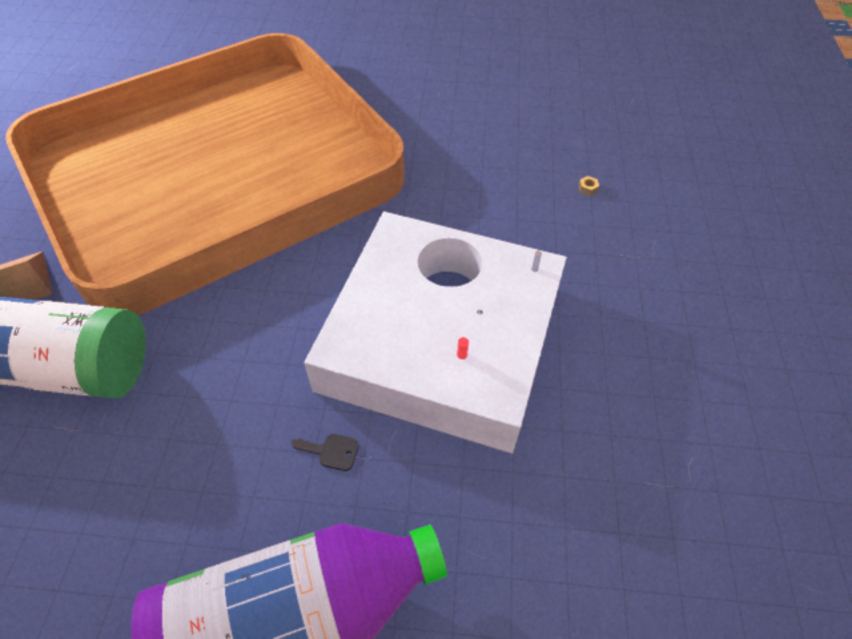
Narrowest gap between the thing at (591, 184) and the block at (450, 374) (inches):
4.7 inches
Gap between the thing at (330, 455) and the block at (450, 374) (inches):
1.0 inches
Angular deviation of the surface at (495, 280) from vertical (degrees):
90°
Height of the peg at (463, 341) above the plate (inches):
0.7 inches
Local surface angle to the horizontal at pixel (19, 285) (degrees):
90°
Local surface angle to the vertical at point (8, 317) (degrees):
88°
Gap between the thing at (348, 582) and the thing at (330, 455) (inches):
2.0 inches
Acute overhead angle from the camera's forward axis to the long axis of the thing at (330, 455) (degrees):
77°
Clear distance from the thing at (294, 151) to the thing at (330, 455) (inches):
6.5 inches
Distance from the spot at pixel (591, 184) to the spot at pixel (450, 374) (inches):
10.7 inches
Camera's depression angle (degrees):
54°
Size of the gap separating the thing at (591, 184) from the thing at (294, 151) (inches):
6.5 inches
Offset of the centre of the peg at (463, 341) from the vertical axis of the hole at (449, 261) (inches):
3.3 inches
